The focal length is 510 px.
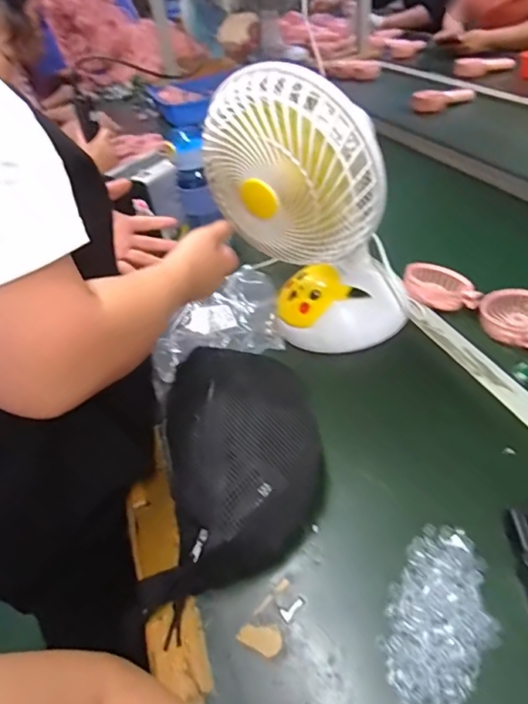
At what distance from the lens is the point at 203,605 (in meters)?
0.426

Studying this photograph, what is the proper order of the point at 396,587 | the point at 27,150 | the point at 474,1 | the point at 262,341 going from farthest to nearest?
the point at 474,1, the point at 262,341, the point at 396,587, the point at 27,150

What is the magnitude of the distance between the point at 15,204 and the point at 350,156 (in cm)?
29.4

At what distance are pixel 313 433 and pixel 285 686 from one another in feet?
0.697

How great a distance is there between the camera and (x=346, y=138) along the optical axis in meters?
0.450

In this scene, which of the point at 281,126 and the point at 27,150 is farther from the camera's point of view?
the point at 281,126

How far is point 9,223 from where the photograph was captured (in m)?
0.281

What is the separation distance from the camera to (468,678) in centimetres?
35.9

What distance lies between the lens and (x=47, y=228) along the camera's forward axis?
30.1cm

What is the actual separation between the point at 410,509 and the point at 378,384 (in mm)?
190

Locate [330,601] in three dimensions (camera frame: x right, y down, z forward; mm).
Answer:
(54, 202, 419)

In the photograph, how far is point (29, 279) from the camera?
0.955 ft

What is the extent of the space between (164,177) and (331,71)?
1235 millimetres

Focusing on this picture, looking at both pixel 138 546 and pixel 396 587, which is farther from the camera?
pixel 138 546

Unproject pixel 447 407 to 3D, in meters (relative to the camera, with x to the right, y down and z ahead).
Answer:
(0.211, 0.063, 0.593)

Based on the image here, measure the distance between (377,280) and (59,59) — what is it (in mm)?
2435

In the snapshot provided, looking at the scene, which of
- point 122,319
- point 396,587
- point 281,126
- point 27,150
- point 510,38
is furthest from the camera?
point 510,38

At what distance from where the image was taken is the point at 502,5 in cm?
172.7

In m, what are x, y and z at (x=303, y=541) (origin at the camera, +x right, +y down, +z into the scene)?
(0.035, 0.168, 0.458)

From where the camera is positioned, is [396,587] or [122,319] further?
[396,587]

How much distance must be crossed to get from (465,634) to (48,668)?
0.283 meters

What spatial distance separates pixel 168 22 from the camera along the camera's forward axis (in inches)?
79.26

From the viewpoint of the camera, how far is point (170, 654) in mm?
402
